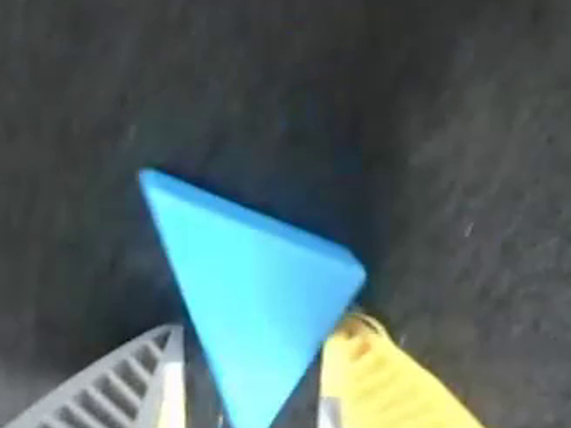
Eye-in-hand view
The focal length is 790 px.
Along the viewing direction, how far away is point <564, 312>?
About 14.6 cm.
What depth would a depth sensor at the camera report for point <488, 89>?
About 12.1 cm.
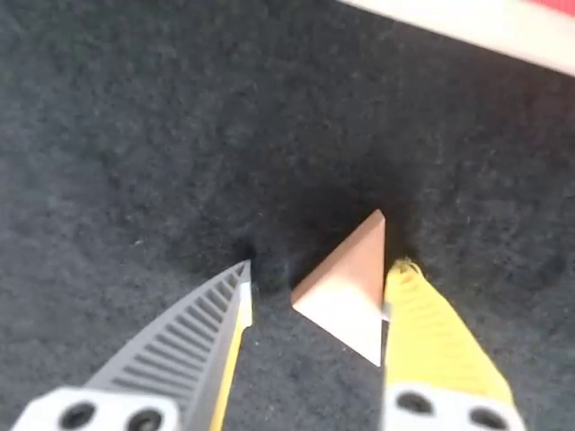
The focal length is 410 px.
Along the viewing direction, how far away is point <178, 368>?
About 8.4 cm.
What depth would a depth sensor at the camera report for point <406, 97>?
About 9.7 cm.
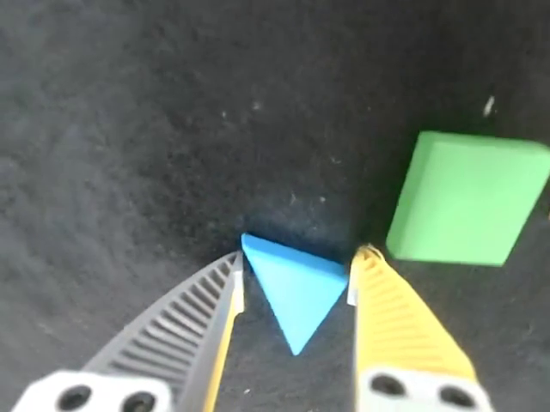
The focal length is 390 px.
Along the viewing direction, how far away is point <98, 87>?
About 8.4 cm.
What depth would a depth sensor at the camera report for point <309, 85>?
About 9.0 cm.
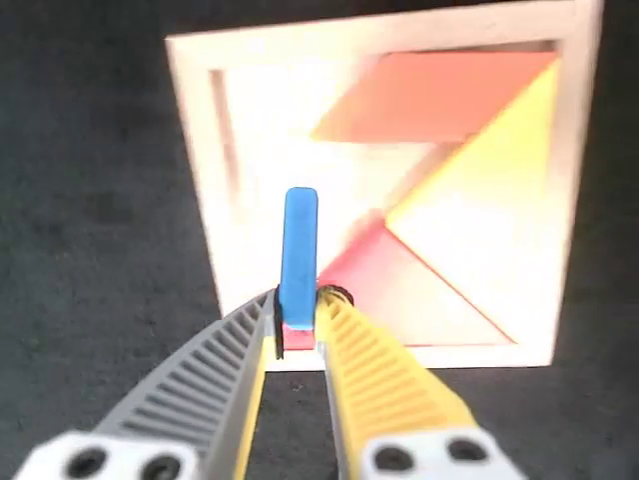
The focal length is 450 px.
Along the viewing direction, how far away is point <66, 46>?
About 13.4 cm.
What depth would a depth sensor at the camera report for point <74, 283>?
About 17.6 cm.
